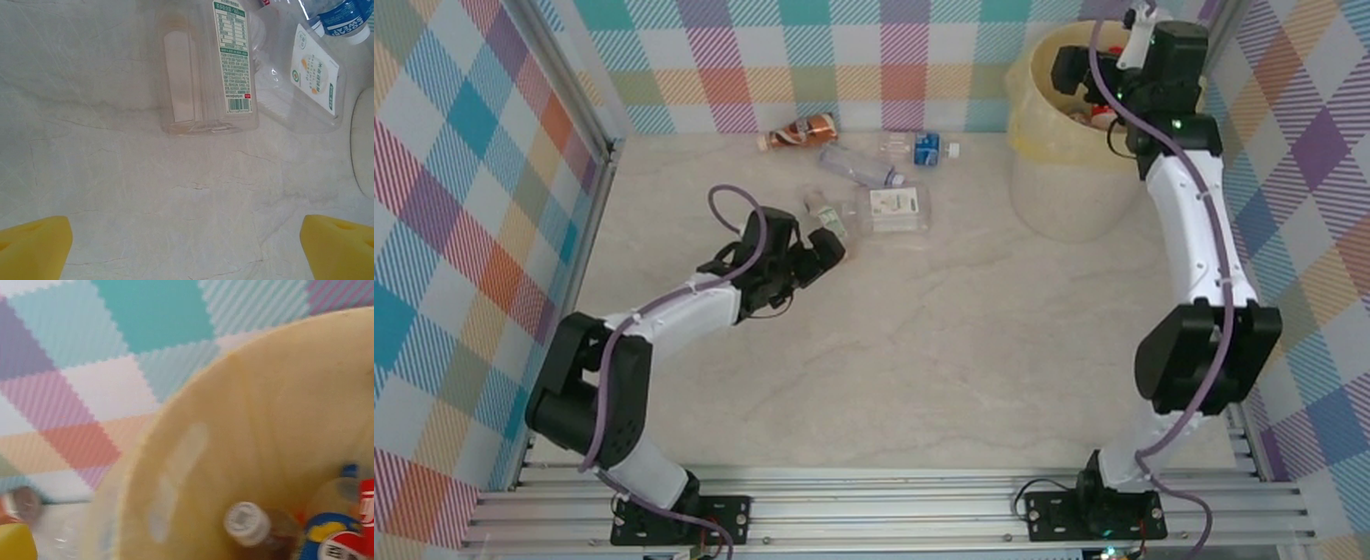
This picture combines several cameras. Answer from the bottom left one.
1. I need the approach-axis distance from the fingertips to the bin at (x=222, y=422). [cm]
16.5cm
2. Sideways move to line up with the bin at (x=222, y=422), please. [cm]
right: 0.8cm
